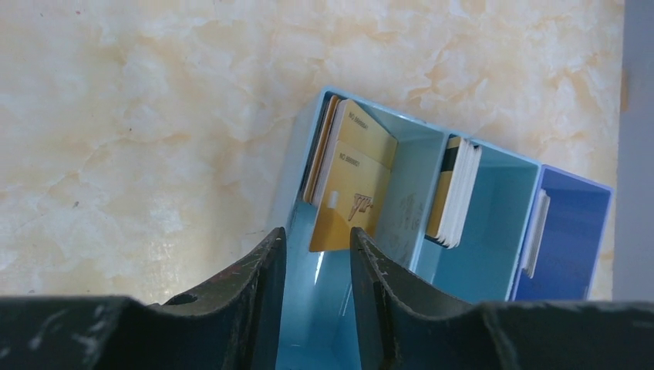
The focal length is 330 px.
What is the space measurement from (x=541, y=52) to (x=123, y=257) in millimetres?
369

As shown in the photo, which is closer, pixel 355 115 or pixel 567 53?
pixel 355 115

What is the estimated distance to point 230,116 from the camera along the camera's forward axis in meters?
0.215

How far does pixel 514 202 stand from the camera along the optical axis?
0.216m

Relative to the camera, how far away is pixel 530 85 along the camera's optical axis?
0.294 m

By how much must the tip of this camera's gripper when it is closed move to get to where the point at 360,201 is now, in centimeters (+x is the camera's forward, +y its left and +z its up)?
(3.9, -2.3, 1.2)

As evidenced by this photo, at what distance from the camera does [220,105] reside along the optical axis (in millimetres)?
213

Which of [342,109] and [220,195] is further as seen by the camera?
[220,195]

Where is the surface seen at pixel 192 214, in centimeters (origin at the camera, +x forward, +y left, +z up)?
(21.2, 8.6, -1.7)

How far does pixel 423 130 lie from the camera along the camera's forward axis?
0.183 m

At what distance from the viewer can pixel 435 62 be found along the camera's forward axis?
0.261 meters

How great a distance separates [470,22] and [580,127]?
0.156 meters

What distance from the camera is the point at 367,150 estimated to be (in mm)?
181

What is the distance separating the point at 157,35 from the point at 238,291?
0.186 meters

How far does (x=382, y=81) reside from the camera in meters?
0.248

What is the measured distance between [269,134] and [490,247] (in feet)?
0.555

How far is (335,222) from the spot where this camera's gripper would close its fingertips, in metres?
0.020

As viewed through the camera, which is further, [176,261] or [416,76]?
[416,76]

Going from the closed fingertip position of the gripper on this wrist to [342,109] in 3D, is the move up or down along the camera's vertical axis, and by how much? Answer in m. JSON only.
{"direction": "up", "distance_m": 0.056}

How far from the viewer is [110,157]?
195mm

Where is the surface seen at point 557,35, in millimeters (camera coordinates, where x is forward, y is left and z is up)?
(301, -211, 138)

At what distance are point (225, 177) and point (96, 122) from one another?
0.079m

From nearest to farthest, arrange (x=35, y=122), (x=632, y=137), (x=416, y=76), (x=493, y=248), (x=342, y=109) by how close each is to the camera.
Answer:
1. (x=342, y=109)
2. (x=35, y=122)
3. (x=493, y=248)
4. (x=416, y=76)
5. (x=632, y=137)

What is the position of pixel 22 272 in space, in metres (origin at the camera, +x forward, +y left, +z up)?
(0.186, 0.172, -0.048)

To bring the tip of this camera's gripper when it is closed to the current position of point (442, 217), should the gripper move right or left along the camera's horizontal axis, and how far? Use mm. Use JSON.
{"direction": "right", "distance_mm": 61}

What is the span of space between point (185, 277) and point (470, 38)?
11.03 inches

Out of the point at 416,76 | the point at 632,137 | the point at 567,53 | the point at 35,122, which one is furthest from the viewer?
the point at 632,137
